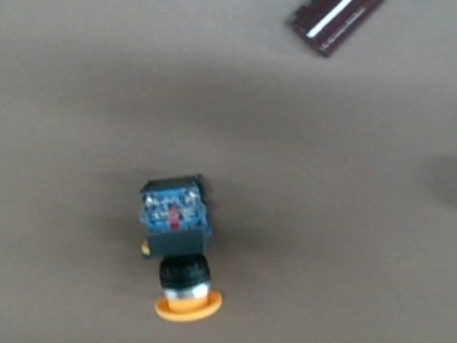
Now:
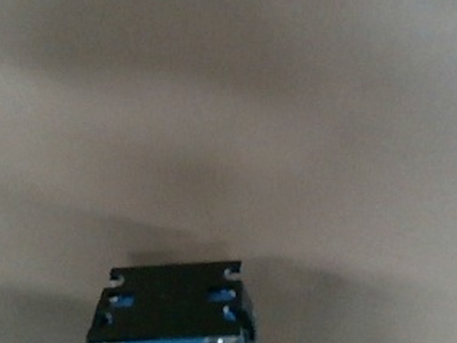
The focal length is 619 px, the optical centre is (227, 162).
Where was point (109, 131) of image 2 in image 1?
[126, 112]
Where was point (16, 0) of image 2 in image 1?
[85, 62]
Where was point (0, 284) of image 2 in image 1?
[83, 191]
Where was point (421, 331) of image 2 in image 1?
[276, 191]
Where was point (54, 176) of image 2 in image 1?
[104, 135]
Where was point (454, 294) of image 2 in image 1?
[287, 170]
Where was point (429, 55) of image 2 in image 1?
[250, 64]
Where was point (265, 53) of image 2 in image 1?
[185, 71]
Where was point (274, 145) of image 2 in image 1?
[195, 110]
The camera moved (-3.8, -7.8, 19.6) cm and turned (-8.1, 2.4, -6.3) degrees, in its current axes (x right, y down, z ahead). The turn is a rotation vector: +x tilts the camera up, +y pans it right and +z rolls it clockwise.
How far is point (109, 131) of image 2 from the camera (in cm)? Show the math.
Match in image 1: (126, 112)
Lens distortion: small
Corrected for the turn = (126, 112) rotated by (8.1, -2.4, 6.3) degrees = (108, 9)
Parallax in y = 9 - 131 = -122 px
Pixels from centre = 9 - 162 = -153 px
Depth = (focal length * move down - pixels from centre * move ahead) / parallax = (619 * (-7.8) - (-153) * 19.6) / (-122) = (-4828.2 - (-2998.8)) / (-122) = -1829.4 / (-122) = 15.0 cm
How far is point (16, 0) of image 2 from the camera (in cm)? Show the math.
Match in image 1: (85, 62)
Lens distortion: small
Corrected for the turn = (85, 62) rotated by (8.1, -2.4, 6.3) degrees = (69, -49)
Parallax in x = 69 - 16 = 53 px
Pixels from centre = 69 - 227 = -158 px
Depth = (focal length * move right - pixels from centre * move ahead) / parallax = (619 * (-3.8) - (-158) * 19.6) / 53 = (-2352.2 - (-3096.8)) / 53 = 744.6 / 53 = 14.0 cm
